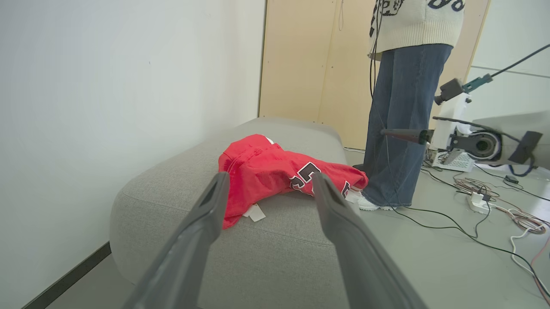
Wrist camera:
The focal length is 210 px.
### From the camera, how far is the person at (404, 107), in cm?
92.3

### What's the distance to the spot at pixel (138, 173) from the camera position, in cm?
73.8

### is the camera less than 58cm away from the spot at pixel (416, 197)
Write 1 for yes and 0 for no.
0

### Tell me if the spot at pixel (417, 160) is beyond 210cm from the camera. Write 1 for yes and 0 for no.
0

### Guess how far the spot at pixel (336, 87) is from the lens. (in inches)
73.5

